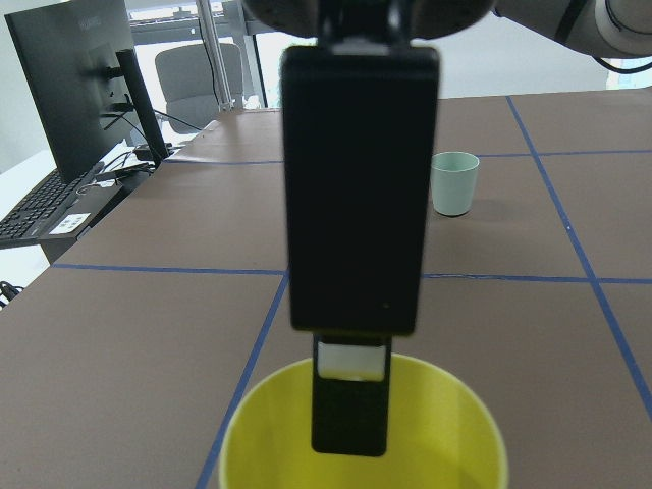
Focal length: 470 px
The spot at column 497, row 443 is less than 6 centimeters from camera, true? Reply YES or NO.

NO

depth of the spot at column 79, row 180
(in cm) Answer in a sentence.

Measured from the camera, the spot at column 79, row 180 is 118.8 centimeters away.

Could you check which is nearer to the camera, the spot at column 391, row 460 or the spot at column 179, row 350? Answer in a sentence.

Of the two, the spot at column 391, row 460 and the spot at column 179, row 350, the one nearest the camera is the spot at column 391, row 460.

Estimate, in the real 3D scene, the distance from the spot at column 448, row 229 to the spot at column 232, row 261. (in cm) Answer in a sentence.

From the spot at column 448, row 229 to the spot at column 232, row 261 it is 33.5 centimeters.

Would the spot at column 505, row 209 be more than 100 centimeters from the camera in this shot? Reply YES or NO.

NO

How far does the camera sit from the spot at column 448, row 229? (in cm) Answer in a sentence.

The spot at column 448, row 229 lies at roughly 73.1 centimeters from the camera.

